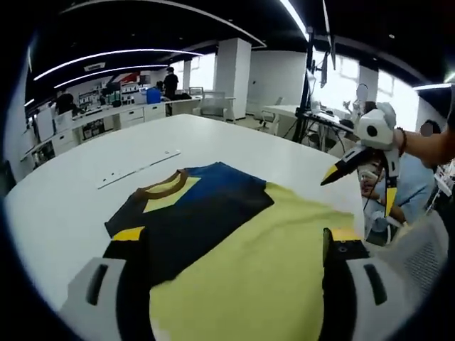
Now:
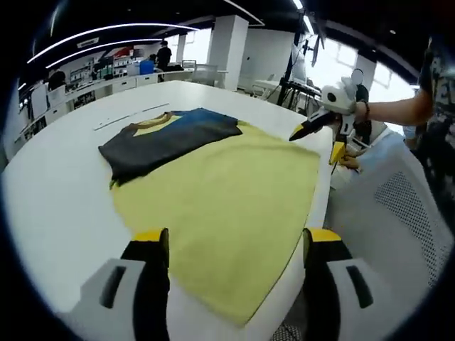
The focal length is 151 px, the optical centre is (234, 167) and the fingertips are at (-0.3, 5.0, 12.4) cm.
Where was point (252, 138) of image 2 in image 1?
[285, 208]
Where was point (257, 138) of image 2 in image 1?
[290, 207]
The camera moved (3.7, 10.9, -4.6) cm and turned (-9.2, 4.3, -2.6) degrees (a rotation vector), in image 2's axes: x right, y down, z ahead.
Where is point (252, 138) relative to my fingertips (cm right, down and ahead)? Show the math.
Same point in image 1: (285, 208)
Lens distortion: too large to triangulate
Estimated depth ≈ 34.6 cm
Right of the camera ≈ 4.1 cm
Down from the camera ≈ -7.0 cm
From the fingertips = (right, down, depth) − fingertips = (4.1, -7.0, 34.6) − (-0.3, 5.0, 12.4) = (4.4, -12.0, 22.2) cm
Between the fingers? no
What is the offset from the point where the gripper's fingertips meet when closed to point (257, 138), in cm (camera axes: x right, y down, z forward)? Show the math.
Same point in image 1: (290, 207)
Lens distortion: too large to triangulate
Estimated depth ≈ 35.0 cm
Right of the camera ≈ 5.4 cm
Down from the camera ≈ -7.1 cm
From the fingertips = (right, down, depth) − fingertips = (5.4, -7.1, 35.0) − (-0.3, 5.0, 12.4) = (5.7, -12.1, 22.6) cm
Between the fingers? no
